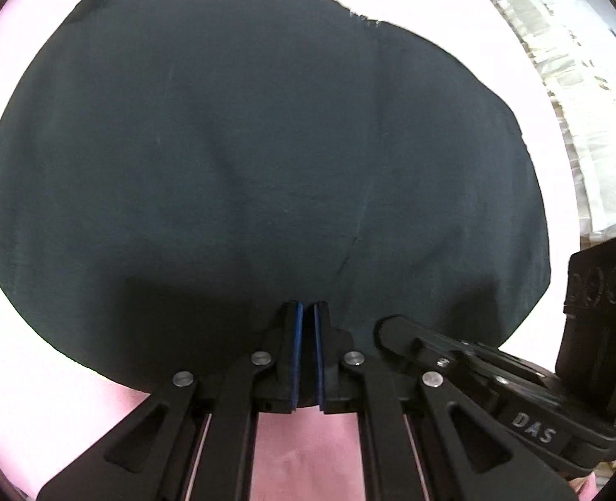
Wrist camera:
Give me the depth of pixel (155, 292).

0.105 meters

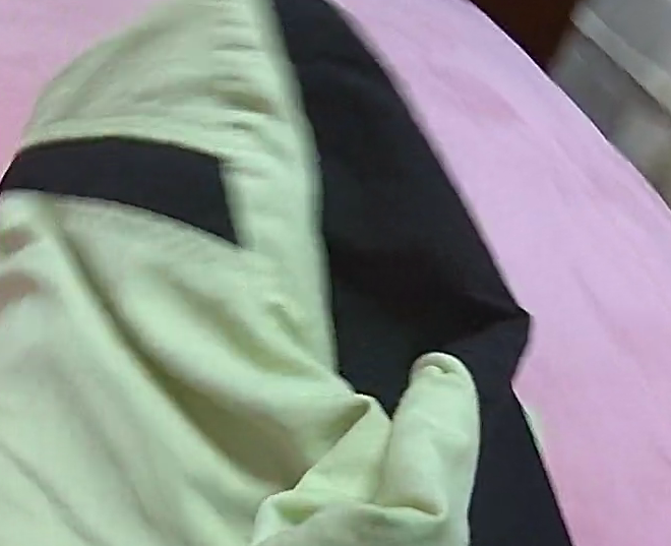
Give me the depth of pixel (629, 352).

0.454 meters

